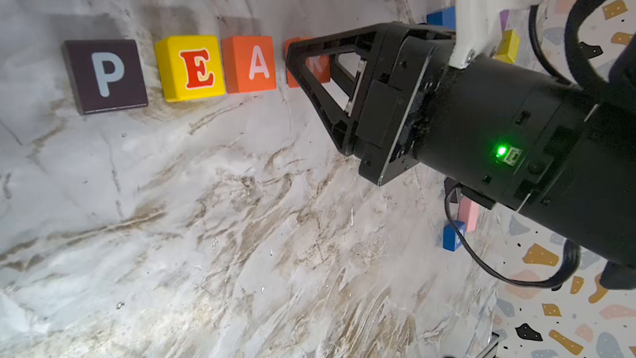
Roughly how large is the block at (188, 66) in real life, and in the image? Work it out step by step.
Actual size ≈ 3.2 cm
Opposite edges: (159, 71), (221, 62)
Size in the image = sqrt((221 - 159)^2 + (71 - 62)^2) = 63 px
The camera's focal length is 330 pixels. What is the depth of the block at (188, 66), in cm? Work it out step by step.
Depth = focal length * actual size / size in the image = 330 * 3.2 / 63 = 16.8 cm
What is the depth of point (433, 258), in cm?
42.7
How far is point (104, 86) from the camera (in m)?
0.15
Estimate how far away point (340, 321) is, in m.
0.32
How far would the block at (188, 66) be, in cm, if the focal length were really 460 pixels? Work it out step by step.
Depth = focal length * actual size / size in the image = 460 * 3.2 / 63 = 23.4 cm
